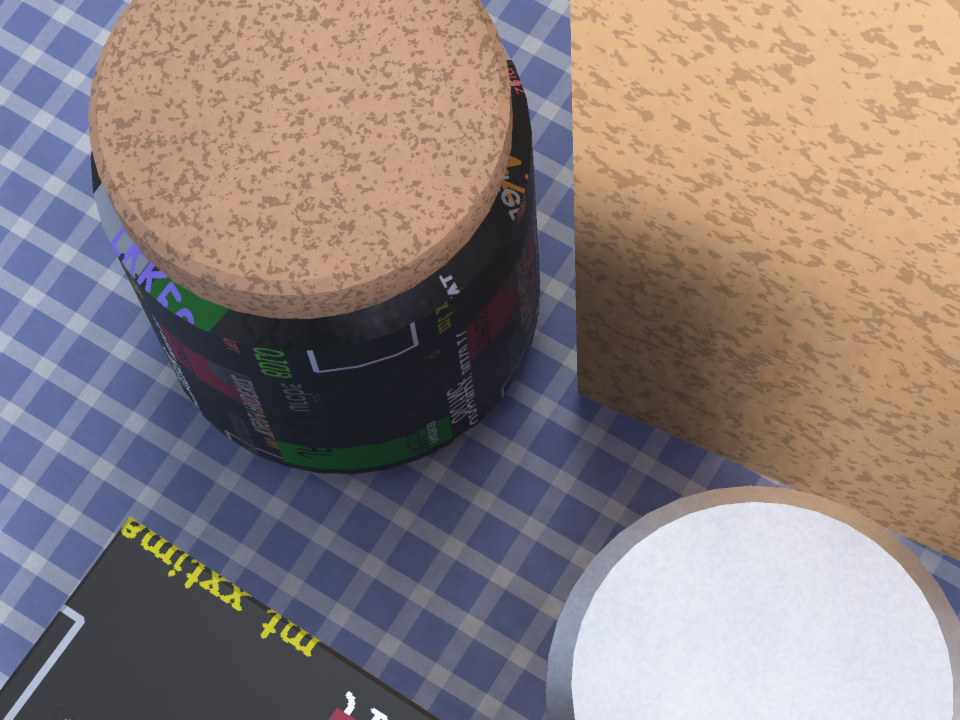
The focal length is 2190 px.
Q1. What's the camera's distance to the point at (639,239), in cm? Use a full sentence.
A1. The range from the camera to the point at (639,239) is 39.3 centimetres.

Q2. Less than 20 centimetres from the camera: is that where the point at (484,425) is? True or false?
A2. false

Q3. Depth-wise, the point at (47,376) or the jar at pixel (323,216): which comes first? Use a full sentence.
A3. Comparing how far the point at (47,376) and the jar at pixel (323,216) are from the camera, the nearer is the jar at pixel (323,216).

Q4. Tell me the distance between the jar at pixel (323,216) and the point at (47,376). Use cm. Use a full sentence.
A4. From the jar at pixel (323,216) to the point at (47,376) it is 12.3 centimetres.

